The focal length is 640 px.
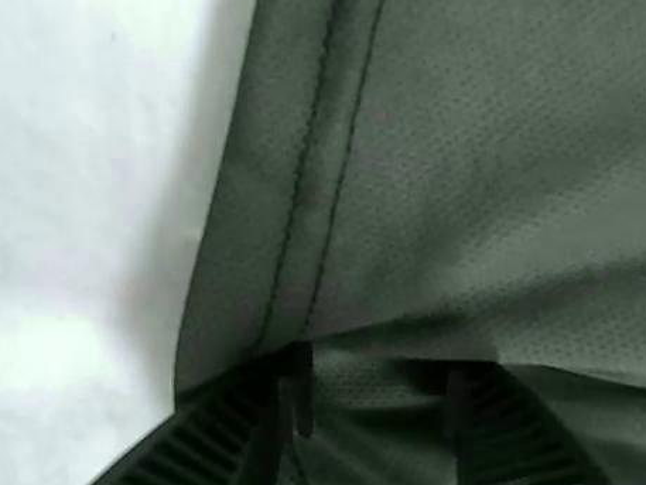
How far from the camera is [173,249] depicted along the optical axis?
0.134 metres

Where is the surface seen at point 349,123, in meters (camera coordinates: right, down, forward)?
(0.005, -0.020, 0.109)

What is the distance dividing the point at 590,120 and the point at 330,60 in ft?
0.146

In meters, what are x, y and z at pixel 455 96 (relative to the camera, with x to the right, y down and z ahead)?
(0.022, -0.024, 0.106)

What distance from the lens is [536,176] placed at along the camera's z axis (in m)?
0.108

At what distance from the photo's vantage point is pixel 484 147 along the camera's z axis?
10.8 cm

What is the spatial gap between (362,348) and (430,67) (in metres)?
0.052

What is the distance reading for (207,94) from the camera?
0.402 feet

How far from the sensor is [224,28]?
0.390 feet

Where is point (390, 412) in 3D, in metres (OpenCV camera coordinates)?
(0.013, 0.033, 0.122)

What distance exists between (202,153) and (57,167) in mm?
29

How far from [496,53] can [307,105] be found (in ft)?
0.106

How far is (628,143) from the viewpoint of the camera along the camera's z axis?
10.9 cm

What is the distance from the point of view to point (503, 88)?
0.106 meters

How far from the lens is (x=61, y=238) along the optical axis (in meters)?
0.132

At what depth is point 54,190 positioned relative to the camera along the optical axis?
0.421ft

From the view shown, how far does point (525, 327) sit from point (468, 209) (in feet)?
0.084

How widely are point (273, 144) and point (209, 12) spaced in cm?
2.7
